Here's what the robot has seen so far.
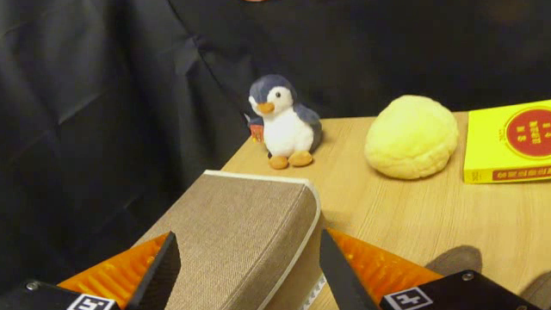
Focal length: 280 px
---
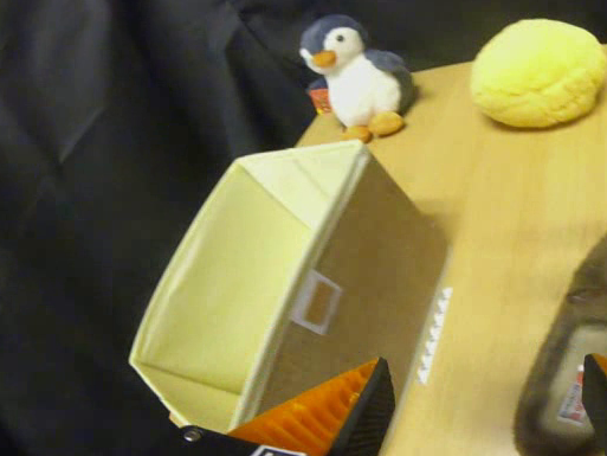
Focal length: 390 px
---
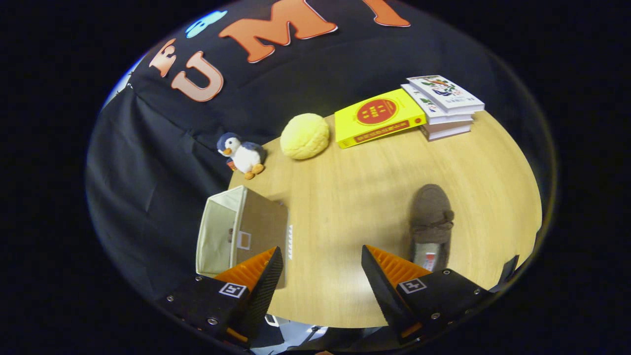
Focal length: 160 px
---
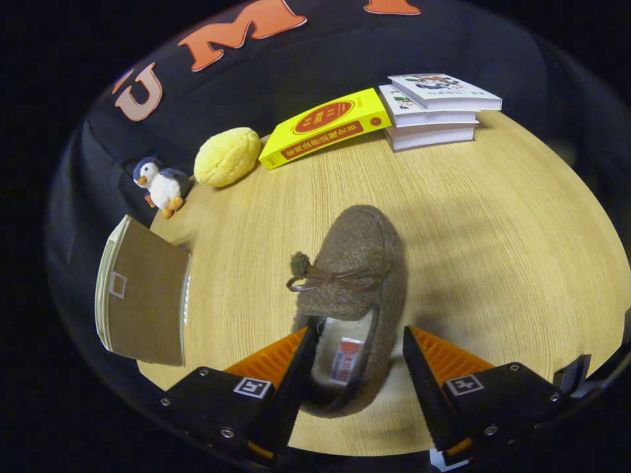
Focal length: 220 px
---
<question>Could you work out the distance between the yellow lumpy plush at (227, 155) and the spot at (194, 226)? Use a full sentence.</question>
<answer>The yellow lumpy plush at (227, 155) and the spot at (194, 226) sit about 19.8 centimetres from each other.</answer>
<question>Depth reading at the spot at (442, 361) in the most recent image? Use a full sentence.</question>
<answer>The distance between the lens and the spot at (442, 361) in the most recent image is 7.9 centimetres.</answer>
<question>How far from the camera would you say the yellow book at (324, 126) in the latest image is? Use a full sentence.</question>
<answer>From the lens, the yellow book at (324, 126) in the latest image is about 34.0 centimetres away.</answer>
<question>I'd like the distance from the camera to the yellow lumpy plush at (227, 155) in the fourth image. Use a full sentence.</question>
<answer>The camera depth at the yellow lumpy plush at (227, 155) in the fourth image is 40.2 centimetres.</answer>
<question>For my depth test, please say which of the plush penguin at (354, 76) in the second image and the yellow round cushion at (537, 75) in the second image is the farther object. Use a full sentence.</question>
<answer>Given the plush penguin at (354, 76) in the second image and the yellow round cushion at (537, 75) in the second image, the farther one from the lens is the plush penguin.</answer>
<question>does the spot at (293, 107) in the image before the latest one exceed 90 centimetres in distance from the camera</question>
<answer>no</answer>
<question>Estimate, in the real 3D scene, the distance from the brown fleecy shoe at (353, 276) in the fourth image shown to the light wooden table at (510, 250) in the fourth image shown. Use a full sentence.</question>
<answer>The vector from the brown fleecy shoe at (353, 276) in the fourth image shown to the light wooden table at (510, 250) in the fourth image shown has a length of 18.2 centimetres.</answer>
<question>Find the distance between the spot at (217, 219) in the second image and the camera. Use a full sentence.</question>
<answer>From where the picture was taken, the spot at (217, 219) in the second image is about 42.1 centimetres away.</answer>
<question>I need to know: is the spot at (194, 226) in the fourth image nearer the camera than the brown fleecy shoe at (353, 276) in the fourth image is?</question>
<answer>no</answer>
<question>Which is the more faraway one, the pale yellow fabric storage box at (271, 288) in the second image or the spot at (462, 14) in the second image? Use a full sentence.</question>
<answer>Between the pale yellow fabric storage box at (271, 288) in the second image and the spot at (462, 14) in the second image, the greater distance from the camera belongs to the spot at (462, 14) in the second image.</answer>
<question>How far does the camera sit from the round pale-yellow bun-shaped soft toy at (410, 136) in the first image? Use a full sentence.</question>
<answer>Measured from the camera, the round pale-yellow bun-shaped soft toy at (410, 136) in the first image is 42.2 centimetres away.</answer>
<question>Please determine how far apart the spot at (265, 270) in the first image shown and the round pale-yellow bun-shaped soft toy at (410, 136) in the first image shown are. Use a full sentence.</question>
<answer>distance from the spot at (265, 270) in the first image shown to the round pale-yellow bun-shaped soft toy at (410, 136) in the first image shown is roughly 31.9 centimetres</answer>
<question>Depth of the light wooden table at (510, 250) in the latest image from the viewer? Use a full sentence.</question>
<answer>From the lens, the light wooden table at (510, 250) in the latest image is about 16.3 centimetres away.</answer>
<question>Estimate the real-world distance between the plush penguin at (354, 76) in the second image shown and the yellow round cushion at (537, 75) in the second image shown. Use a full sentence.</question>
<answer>Taking depth into account, the plush penguin at (354, 76) in the second image shown and the yellow round cushion at (537, 75) in the second image shown are 28.2 centimetres apart.</answer>
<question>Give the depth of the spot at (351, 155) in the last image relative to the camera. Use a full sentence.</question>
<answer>The spot at (351, 155) in the last image is at a depth of 35.3 centimetres.</answer>
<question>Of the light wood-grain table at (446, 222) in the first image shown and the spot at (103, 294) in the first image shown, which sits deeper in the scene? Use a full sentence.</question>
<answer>Ranking the light wood-grain table at (446, 222) in the first image shown and the spot at (103, 294) in the first image shown by depth, the farther comes out as the light wood-grain table at (446, 222) in the first image shown.</answer>
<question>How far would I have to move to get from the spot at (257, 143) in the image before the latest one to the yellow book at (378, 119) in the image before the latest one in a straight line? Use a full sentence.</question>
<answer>The distance from the spot at (257, 143) in the image before the latest one to the yellow book at (378, 119) in the image before the latest one is 72.7 centimetres.</answer>
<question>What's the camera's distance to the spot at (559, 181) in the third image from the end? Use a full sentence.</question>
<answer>The spot at (559, 181) in the third image from the end is at a depth of 33.6 centimetres.</answer>
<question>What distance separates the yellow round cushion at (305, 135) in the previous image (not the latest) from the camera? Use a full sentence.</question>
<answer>Relative to the camera, the yellow round cushion at (305, 135) in the previous image (not the latest) sits at a depth of 44.5 centimetres.</answer>
